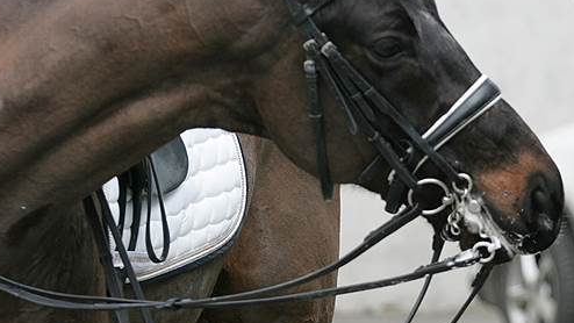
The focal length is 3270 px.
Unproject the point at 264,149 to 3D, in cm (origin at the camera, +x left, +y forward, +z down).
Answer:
(6, 930, -3)

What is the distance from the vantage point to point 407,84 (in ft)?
20.1

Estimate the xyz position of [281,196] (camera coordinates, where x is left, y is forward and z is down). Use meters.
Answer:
(0.01, 9.24, 0.10)

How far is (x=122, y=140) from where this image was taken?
20.8 feet

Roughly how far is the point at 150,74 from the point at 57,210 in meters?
0.43

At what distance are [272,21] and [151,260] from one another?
1.64 m

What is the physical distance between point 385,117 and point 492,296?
13.1m

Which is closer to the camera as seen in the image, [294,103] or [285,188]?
[294,103]

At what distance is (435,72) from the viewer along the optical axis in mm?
6149

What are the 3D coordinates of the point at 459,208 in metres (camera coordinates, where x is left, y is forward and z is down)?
(-0.33, 6.19, 0.09)

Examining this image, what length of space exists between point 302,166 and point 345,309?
16845mm

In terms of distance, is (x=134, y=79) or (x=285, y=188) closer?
(x=134, y=79)

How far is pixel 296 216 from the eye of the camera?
30.4 feet

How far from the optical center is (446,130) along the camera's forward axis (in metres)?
6.12

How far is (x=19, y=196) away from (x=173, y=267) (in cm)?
151

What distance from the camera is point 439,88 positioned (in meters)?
6.16

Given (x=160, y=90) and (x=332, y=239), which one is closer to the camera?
(x=160, y=90)

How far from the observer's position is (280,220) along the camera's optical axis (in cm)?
919

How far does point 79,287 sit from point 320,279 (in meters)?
2.42

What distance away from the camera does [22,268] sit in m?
6.63

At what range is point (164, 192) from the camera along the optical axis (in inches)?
313
